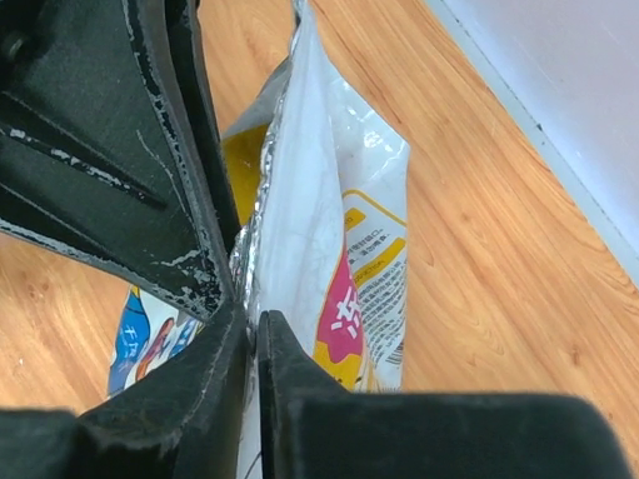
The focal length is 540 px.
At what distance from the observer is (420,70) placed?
0.506 meters

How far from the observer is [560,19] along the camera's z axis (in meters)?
0.456

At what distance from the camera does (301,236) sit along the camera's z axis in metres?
0.178

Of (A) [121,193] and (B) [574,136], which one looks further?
(B) [574,136]

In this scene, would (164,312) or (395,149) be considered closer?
(395,149)

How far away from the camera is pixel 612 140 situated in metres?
0.482

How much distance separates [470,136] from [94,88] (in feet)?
1.412

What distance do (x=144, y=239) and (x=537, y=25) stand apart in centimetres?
45.2

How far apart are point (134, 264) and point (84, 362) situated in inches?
11.69

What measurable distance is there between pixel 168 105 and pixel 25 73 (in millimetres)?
33

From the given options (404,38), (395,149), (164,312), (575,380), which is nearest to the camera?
(395,149)

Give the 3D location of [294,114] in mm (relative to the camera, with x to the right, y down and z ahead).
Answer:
(-9, -41, 176)

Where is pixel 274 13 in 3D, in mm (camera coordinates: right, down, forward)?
(-42, -205, 488)

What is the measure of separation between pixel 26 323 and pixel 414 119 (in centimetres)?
36.7

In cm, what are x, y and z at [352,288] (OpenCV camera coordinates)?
(1.1, 1.8, 19.5)

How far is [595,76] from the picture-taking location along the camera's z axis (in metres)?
0.460

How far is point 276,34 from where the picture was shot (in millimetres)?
484

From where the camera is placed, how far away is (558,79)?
49.2cm

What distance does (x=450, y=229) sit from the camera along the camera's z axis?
47.7 cm

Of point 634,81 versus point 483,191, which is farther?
point 483,191

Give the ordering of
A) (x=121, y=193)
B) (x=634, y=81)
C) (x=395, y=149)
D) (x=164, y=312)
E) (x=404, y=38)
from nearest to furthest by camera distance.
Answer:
(x=121, y=193)
(x=395, y=149)
(x=164, y=312)
(x=634, y=81)
(x=404, y=38)

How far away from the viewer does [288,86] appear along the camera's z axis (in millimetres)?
174

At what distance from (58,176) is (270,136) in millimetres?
67
